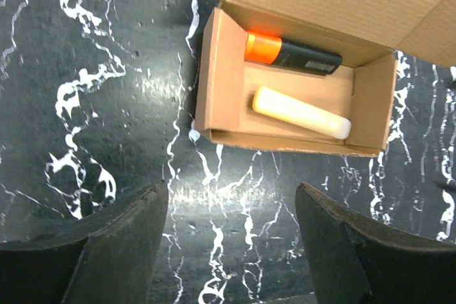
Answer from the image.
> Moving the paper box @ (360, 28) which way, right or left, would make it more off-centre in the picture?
right
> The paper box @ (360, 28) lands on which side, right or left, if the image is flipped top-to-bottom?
right
